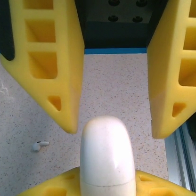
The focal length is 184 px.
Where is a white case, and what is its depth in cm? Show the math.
Position in the image: (107, 151)
Edge pixels: (80, 171), (134, 171)
Size in pixels = 134 - 80 = 54 px
True size ≈ 1.9 cm
Depth = focal length * true size / size in pixels = 184 * 1.9 / 54 = 6.5 cm
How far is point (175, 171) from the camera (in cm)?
31.1
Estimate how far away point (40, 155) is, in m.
0.356
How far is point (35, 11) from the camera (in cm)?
6.2
